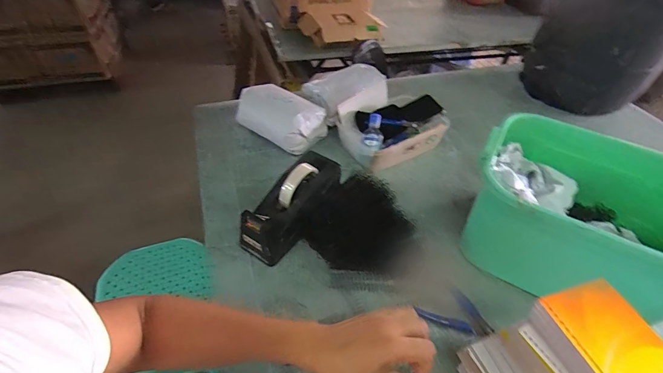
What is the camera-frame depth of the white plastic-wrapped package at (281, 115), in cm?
81.9
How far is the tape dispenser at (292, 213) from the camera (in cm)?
57.5
